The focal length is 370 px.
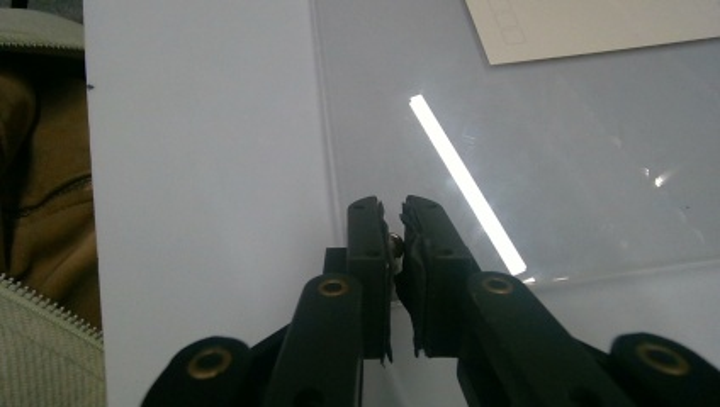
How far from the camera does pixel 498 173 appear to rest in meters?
0.140

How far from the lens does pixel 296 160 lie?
0.477 feet

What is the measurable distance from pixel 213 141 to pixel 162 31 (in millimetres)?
69

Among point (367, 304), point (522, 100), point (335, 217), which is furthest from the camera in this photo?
point (522, 100)

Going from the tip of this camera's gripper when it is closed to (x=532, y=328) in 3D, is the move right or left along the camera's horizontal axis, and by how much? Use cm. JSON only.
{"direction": "right", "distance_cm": 1.9}

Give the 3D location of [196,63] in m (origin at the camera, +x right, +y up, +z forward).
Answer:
(-0.073, 0.062, 0.164)

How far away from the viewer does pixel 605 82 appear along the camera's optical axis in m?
0.157

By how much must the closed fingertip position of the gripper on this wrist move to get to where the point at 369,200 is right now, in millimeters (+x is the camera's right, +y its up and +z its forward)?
(-6, 7, -8)

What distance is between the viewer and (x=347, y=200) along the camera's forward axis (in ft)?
0.407

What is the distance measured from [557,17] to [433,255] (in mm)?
156

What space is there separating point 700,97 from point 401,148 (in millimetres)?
126

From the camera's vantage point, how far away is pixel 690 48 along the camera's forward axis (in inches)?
6.43

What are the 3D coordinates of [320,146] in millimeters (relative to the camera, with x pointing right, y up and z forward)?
(-16, 23, 147)

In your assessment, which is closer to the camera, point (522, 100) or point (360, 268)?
point (360, 268)

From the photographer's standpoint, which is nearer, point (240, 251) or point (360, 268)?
point (360, 268)

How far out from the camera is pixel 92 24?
17.5 centimetres

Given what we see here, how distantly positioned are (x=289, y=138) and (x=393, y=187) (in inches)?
1.99

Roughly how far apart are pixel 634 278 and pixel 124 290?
0.170 meters

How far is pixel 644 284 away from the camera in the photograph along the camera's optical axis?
121mm

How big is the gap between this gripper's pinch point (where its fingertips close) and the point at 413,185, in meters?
0.021

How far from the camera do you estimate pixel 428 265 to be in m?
0.077

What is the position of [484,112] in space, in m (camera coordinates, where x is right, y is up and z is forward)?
(0.052, 0.037, 0.152)

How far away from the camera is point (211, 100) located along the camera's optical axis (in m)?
0.156

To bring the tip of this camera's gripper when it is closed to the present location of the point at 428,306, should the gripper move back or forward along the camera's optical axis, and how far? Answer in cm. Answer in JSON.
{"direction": "back", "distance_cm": 3.5}

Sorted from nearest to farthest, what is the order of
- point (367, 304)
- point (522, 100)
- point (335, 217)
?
point (367, 304) → point (335, 217) → point (522, 100)

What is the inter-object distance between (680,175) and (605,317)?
0.066m
